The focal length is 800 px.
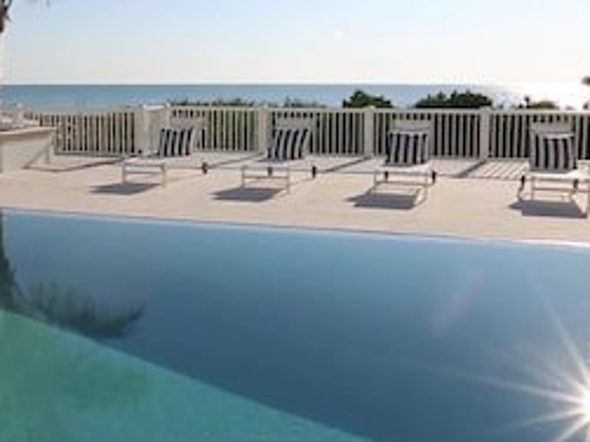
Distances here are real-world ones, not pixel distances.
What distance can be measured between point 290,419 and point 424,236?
3.00 m

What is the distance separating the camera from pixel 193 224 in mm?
6474

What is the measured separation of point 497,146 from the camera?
37.8 ft

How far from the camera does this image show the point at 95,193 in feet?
27.5

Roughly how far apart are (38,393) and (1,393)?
16 cm

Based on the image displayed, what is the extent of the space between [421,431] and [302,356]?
2.90 feet

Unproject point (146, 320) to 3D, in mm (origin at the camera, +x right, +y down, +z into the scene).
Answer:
(-830, 546, 4433)

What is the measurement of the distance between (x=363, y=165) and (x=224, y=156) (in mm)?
2083

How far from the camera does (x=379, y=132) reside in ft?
38.3

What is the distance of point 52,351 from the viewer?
3.93 meters

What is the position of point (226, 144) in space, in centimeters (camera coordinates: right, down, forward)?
(-106, -117, 1201)

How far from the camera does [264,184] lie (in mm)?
8986

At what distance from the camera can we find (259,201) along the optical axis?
7.99 meters

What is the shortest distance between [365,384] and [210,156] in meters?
8.05

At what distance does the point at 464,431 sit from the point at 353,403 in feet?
1.49

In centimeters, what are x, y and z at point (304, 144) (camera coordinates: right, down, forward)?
(9, -94, 967)

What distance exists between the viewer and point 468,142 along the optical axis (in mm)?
11562

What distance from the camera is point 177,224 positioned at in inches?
255
